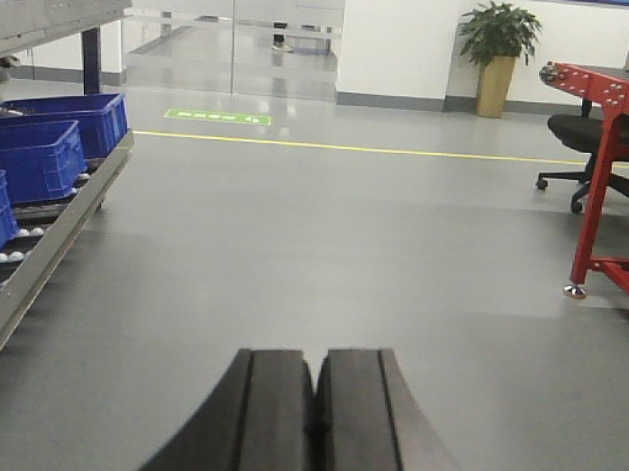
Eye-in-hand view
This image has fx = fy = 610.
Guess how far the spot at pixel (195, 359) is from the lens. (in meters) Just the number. 1.695
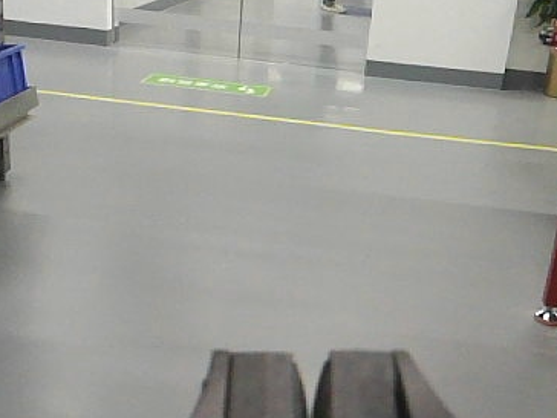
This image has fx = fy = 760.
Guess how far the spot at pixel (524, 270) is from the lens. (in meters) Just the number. 2.433
